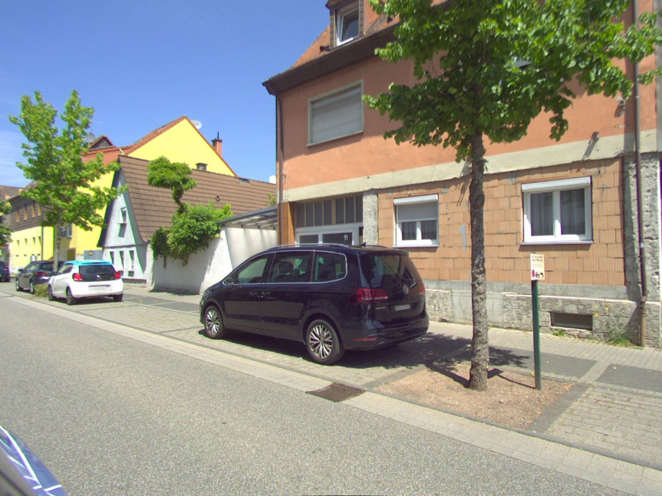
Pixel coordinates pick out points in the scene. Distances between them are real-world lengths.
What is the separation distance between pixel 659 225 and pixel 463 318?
13.0ft

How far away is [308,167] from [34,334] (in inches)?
306

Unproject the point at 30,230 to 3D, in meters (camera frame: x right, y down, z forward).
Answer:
(-24.81, -1.41, 35.20)

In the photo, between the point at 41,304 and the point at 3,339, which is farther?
the point at 41,304

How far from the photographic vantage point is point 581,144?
24.8 ft

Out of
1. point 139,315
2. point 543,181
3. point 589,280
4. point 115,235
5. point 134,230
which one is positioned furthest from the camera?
point 115,235

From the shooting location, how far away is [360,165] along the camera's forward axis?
1107cm

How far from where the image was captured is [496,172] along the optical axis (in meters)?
8.60

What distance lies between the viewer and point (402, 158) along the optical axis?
10.2 m

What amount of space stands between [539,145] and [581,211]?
151 cm

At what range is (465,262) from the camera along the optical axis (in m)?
9.09

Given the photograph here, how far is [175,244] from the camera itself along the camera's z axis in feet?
54.4

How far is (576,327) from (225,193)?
22241mm

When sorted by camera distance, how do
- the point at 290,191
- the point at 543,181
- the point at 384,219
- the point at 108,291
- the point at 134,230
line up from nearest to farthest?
1. the point at 543,181
2. the point at 384,219
3. the point at 290,191
4. the point at 108,291
5. the point at 134,230

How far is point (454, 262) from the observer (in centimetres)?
923

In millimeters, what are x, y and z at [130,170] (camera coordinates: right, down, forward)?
(-10639, -3993, 22380)

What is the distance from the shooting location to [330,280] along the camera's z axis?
583cm

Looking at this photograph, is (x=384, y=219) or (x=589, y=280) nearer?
(x=589, y=280)

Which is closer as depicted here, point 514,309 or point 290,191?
point 514,309

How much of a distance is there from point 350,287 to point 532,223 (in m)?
4.82

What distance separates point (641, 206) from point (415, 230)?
4826 millimetres

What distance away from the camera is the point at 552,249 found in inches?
310

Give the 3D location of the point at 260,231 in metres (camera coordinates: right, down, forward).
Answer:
(-2.85, -0.66, 16.94)
